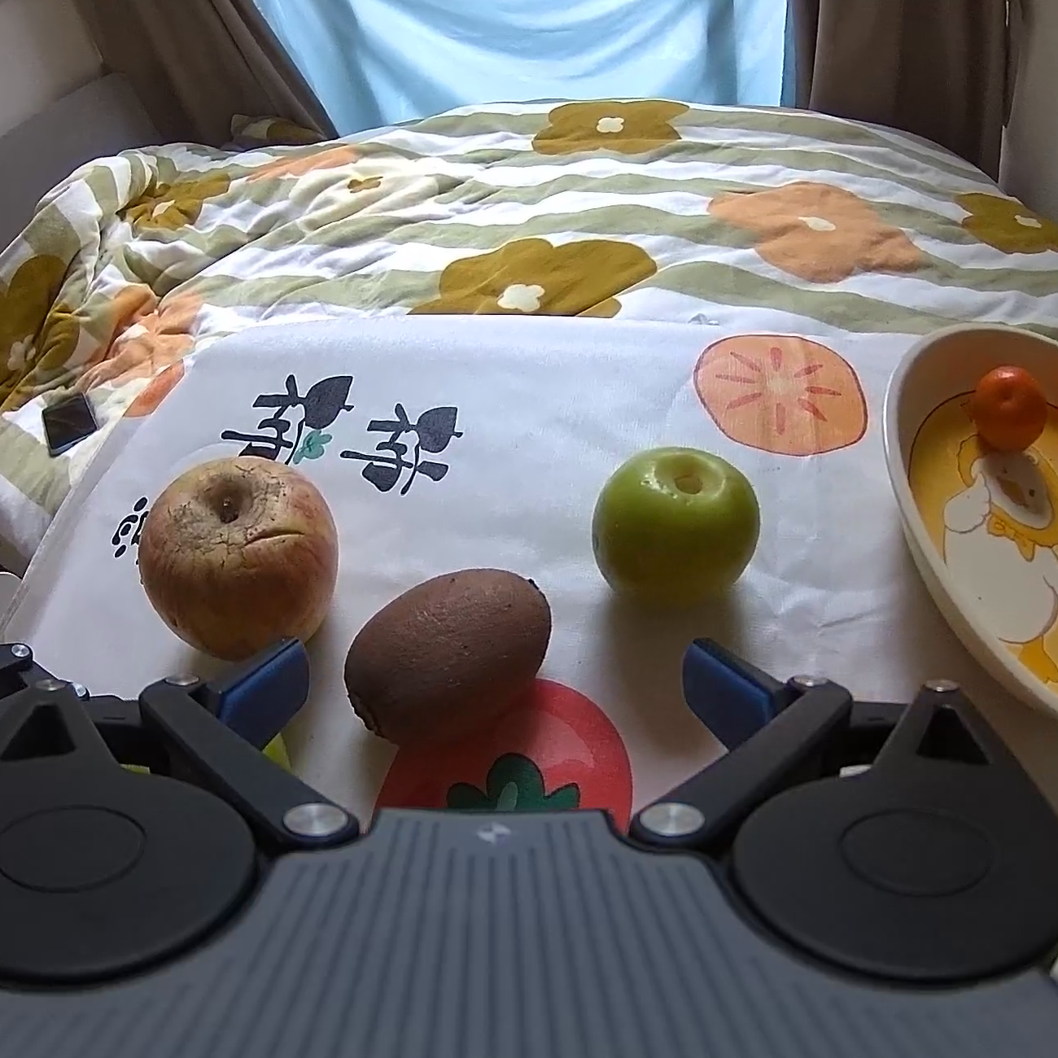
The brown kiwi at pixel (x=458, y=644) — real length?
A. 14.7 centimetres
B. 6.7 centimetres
B. 6.7 centimetres
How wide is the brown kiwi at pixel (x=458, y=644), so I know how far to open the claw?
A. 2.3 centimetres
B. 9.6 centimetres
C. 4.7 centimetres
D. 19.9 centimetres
C. 4.7 centimetres
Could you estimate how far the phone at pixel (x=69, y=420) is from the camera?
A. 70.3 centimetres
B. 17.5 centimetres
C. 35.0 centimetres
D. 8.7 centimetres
A. 70.3 centimetres
